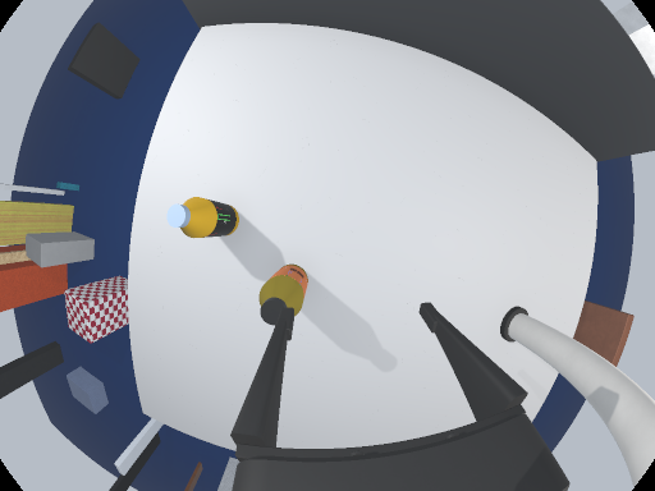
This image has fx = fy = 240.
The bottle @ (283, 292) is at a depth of 0.290 m.
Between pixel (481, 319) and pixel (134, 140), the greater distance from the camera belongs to pixel (134, 140).
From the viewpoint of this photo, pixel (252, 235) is 0.434 m away.
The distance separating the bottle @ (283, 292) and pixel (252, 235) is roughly 0.182 m.
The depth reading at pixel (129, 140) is 1.271 m.
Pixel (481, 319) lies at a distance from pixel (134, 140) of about 2.159 m.
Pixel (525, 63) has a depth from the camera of 0.302 m.
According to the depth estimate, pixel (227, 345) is 0.447 m from the camera.
